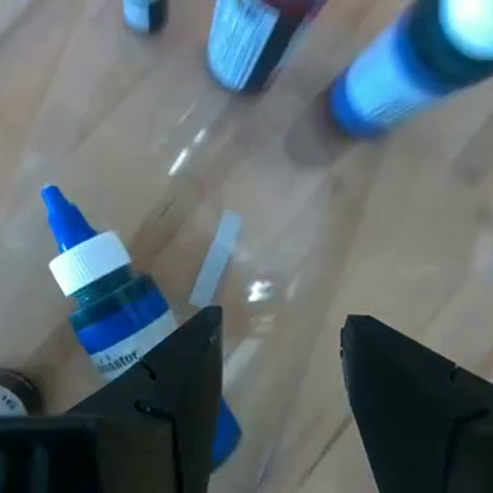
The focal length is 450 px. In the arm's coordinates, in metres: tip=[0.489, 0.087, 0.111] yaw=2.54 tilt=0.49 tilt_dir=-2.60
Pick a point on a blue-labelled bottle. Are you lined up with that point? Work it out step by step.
Blue-labelled bottle: at (122, 319)
Going straight down, the gripper lands at: (226, 311)
Gap right in the image ≈ -0.044 m
Gap up in the image ≈ -0.002 m
Image right, in the arm's axes = (cos(yaw), sin(yaw)) = (cos(2.54), sin(2.54)) = (-0.824, 0.566)
Image up, in the arm's axes = (-sin(yaw), cos(yaw)) = (-0.566, -0.824)
Move = gap right × image right + gap up × image up = -0.044 × (-0.824, 0.566) + (-0.002) × (-0.566, -0.824) = (0.037, -0.023) m
New position = tip + move = (0.489, 0.087) + (0.037, -0.023) = (0.526, 0.064) m
Length of the move = √(0.037² + (-0.023)²) = 0.044 m
Lined up (within 0.02 m)? 0.044 ≥ 0.02, so no
